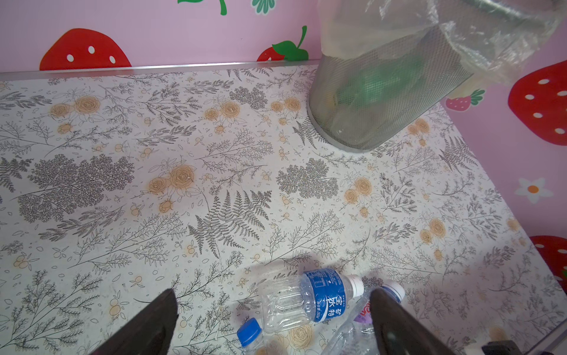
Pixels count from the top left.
### Relative to the gripper's fingertips, what are the x, y and z of the bottle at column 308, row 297? Camera axes x forward, y left, z up; units centimetres.
(17.1, -4.2, -9.2)

